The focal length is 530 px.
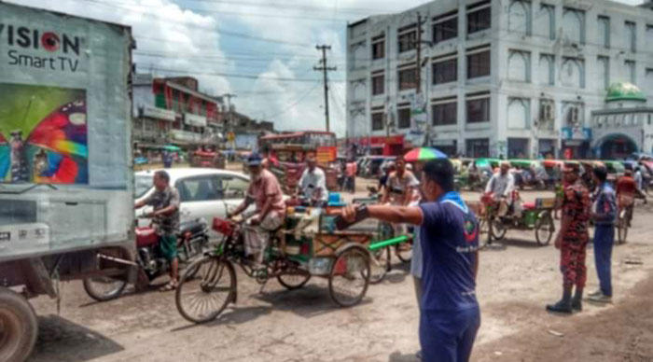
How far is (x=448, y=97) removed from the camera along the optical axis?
48.7m

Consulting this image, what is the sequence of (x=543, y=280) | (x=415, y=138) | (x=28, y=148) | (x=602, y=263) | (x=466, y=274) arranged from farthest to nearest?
(x=415, y=138)
(x=543, y=280)
(x=602, y=263)
(x=28, y=148)
(x=466, y=274)

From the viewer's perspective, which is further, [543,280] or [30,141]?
[543,280]

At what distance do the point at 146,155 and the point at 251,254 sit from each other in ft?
157

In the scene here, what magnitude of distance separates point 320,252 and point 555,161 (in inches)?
1024

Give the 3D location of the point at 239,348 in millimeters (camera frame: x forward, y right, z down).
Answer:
(5242, -858, 1647)

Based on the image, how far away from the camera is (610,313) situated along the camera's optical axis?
6.47m

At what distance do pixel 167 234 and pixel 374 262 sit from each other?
9.31 ft

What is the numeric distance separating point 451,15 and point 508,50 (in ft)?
24.5

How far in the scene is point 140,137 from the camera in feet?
172

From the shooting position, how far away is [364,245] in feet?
22.9

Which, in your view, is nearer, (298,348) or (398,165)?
(298,348)

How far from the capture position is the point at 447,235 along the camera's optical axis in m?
3.00

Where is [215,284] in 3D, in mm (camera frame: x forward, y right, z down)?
(6156, -1288, 1191)

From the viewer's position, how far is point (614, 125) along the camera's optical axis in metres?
46.5

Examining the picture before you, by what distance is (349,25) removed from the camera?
62.2m

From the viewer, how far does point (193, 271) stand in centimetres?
589

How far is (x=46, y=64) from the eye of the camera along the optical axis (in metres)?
4.61

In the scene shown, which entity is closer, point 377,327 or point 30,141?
point 30,141

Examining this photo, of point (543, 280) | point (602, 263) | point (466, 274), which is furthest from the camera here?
point (543, 280)

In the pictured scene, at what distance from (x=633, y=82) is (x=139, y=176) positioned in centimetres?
5645

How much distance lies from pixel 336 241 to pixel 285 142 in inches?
999

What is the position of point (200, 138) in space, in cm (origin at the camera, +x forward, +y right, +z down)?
(7419, -1760, -591)
